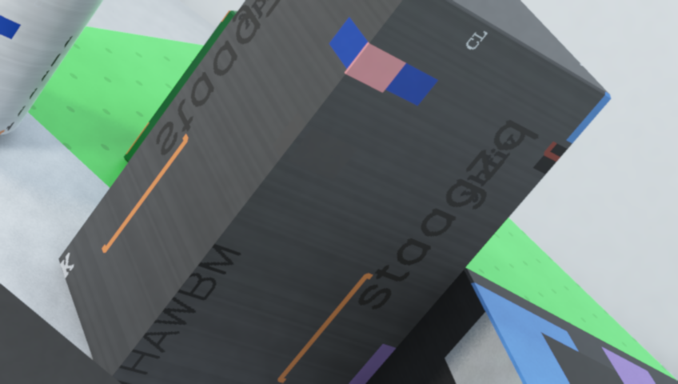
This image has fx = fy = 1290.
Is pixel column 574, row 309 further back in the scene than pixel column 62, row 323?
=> Yes.
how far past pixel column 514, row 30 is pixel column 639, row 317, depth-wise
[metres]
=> 3.46
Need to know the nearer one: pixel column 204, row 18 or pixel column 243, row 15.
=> pixel column 243, row 15
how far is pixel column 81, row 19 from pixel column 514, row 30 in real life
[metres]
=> 0.16
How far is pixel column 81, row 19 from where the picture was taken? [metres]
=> 0.45
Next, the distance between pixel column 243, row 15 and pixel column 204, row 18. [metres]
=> 3.36
